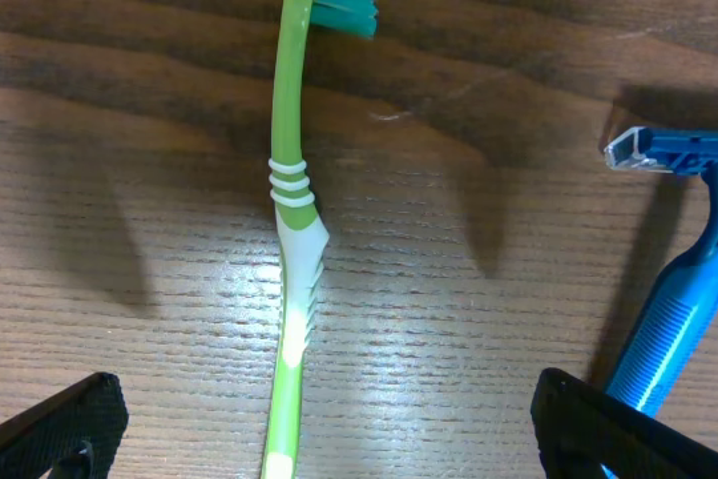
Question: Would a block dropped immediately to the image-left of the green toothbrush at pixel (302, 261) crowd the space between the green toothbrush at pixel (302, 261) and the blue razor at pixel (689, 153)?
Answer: No.

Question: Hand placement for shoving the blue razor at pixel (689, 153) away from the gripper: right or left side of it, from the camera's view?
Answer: Left.

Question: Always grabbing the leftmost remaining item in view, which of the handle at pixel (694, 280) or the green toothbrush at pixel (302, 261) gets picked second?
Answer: The handle.

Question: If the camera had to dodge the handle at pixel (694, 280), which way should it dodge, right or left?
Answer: Left.

